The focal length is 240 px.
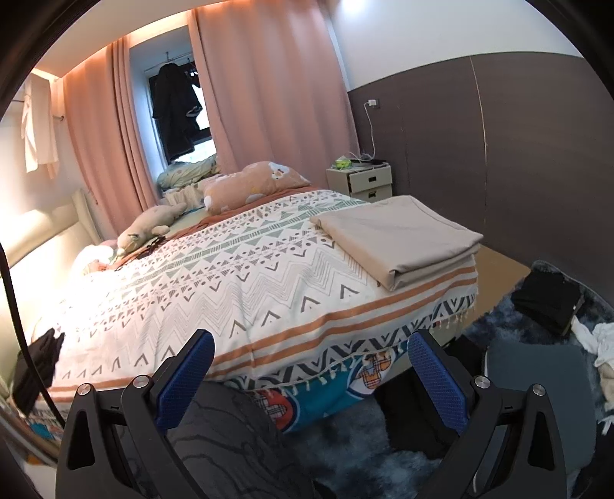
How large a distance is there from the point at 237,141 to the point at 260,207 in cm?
98.4

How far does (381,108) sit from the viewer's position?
5.048ft

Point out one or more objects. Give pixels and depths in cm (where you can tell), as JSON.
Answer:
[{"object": "blue shaggy rug", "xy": [498, 326], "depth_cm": 67.2}, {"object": "grey-panelled wall", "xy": [518, 154]}, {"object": "white nightstand", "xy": [363, 180], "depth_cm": 170.2}, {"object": "folded beige cloth", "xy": [399, 238], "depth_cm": 51.7}]

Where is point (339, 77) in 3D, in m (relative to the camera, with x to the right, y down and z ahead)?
(0.259, -1.729, 1.688)

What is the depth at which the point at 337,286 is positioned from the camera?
476 mm

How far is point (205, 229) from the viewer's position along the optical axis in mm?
1081

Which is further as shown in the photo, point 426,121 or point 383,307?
point 426,121

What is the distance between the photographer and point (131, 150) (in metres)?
1.336

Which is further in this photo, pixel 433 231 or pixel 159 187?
pixel 159 187

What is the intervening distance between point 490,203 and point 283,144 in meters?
1.610

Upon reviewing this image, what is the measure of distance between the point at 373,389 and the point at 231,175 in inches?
56.30

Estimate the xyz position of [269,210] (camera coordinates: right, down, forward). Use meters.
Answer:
(-0.194, -0.250, 1.077)

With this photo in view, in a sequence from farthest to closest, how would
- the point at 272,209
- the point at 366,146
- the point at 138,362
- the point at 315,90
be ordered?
the point at 366,146 > the point at 315,90 > the point at 272,209 > the point at 138,362

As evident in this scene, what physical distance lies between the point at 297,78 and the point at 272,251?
5.859 feet

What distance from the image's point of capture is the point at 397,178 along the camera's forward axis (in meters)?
1.748

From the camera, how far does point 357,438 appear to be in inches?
20.64

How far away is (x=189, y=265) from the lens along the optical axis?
0.758 m

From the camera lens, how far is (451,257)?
1.513ft
